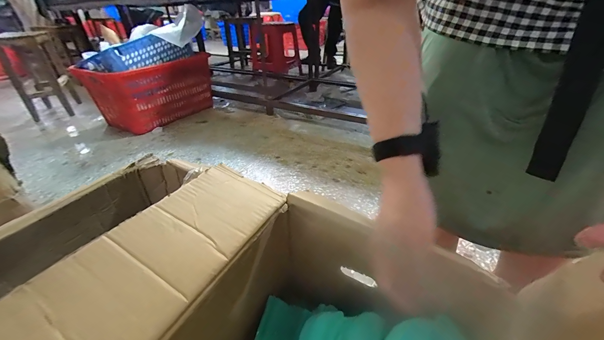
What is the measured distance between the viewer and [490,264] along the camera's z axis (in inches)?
26.39

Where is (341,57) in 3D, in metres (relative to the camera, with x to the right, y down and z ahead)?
(0.331, -0.953, 2.166)

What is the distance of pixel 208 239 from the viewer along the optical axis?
33.3 cm

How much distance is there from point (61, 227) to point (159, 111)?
109.8 centimetres

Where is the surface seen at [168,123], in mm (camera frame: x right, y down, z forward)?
(-776, -267, 1488)

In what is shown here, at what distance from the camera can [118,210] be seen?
0.555m

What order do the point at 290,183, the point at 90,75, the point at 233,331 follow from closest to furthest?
the point at 233,331 → the point at 290,183 → the point at 90,75

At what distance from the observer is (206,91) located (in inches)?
64.49

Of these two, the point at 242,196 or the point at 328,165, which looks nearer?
the point at 242,196

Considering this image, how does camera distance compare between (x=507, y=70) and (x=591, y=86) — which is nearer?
(x=591, y=86)

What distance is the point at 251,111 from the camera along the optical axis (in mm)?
1643

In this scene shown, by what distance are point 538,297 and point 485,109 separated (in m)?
0.249

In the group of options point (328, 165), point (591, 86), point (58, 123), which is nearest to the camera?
point (591, 86)

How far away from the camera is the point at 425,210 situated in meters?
0.275

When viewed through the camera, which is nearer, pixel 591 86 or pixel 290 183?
pixel 591 86

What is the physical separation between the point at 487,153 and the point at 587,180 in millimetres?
111

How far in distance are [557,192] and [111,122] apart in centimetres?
183.6

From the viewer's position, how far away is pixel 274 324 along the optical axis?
0.448 m

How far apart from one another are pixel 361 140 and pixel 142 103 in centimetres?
116.6

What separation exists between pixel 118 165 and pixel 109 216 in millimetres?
767

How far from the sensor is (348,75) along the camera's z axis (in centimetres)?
215.9

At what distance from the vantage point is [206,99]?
1656 mm

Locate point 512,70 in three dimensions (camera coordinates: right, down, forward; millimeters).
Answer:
(288, -136, 351)
